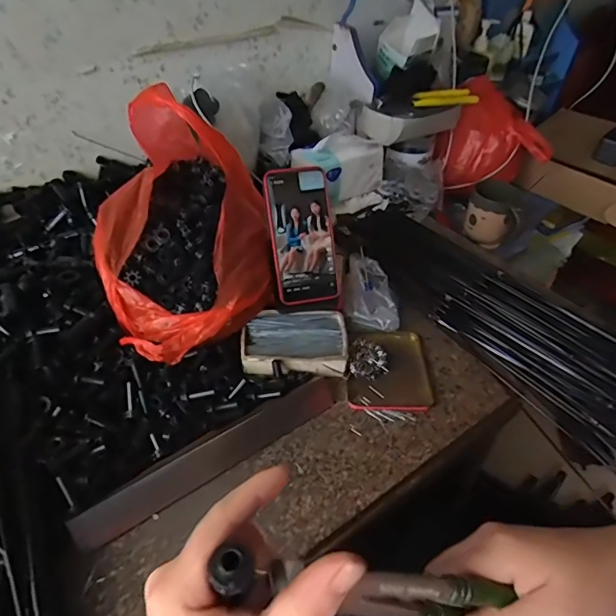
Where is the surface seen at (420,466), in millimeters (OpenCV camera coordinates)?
(120, 169, 493)

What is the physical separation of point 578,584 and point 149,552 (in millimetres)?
343

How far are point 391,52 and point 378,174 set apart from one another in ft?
0.887

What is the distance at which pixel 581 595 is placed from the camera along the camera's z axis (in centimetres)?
24.4

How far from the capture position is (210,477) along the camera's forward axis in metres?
0.474

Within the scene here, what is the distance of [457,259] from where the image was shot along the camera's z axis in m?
0.718

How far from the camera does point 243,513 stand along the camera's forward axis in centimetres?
21.7

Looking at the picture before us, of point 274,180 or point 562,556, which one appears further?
point 274,180

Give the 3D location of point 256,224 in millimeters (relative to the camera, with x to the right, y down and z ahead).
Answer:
(-66, -108, 593)

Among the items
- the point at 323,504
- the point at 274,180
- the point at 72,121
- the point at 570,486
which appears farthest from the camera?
the point at 570,486

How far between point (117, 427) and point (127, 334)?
105 mm

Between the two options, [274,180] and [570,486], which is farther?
[570,486]

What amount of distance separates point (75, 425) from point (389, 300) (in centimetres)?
40.7

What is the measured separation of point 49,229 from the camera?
26.55 inches

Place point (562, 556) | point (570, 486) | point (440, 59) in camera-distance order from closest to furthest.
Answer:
point (562, 556) → point (440, 59) → point (570, 486)

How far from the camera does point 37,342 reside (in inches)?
19.36

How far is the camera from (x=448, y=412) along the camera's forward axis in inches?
21.48

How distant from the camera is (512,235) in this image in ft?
2.852

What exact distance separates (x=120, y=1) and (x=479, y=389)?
72.7cm

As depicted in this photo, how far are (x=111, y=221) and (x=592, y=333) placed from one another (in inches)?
25.02

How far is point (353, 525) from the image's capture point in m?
0.455

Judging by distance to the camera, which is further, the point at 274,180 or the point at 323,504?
the point at 274,180

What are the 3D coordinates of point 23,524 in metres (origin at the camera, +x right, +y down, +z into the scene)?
(-0.238, 0.181, 0.386)
